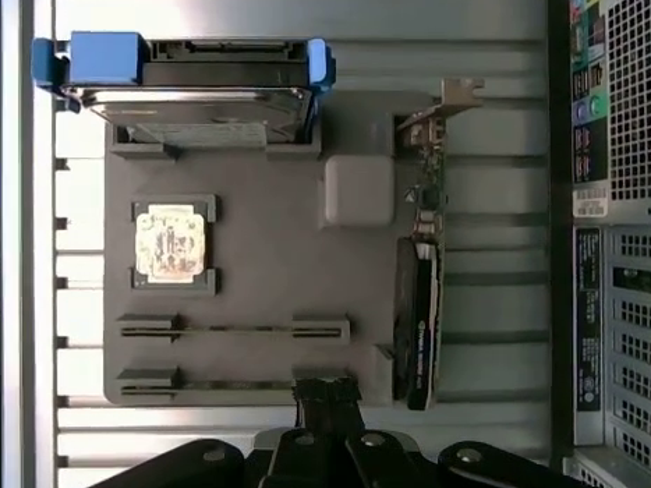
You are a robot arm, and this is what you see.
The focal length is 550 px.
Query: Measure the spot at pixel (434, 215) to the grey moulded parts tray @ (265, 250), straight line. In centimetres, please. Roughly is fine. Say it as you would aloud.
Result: twelve centimetres
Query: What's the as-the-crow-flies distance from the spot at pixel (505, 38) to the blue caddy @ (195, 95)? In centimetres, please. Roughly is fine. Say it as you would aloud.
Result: twenty-five centimetres
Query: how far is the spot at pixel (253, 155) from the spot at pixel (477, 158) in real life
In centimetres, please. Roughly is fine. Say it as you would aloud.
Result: fifteen centimetres
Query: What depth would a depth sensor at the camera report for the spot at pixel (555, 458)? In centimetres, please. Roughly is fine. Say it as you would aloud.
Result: thirty-eight centimetres
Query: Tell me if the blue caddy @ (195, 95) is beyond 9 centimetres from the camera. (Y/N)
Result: Y
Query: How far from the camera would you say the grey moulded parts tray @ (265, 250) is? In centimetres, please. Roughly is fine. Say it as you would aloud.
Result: thirty-six centimetres
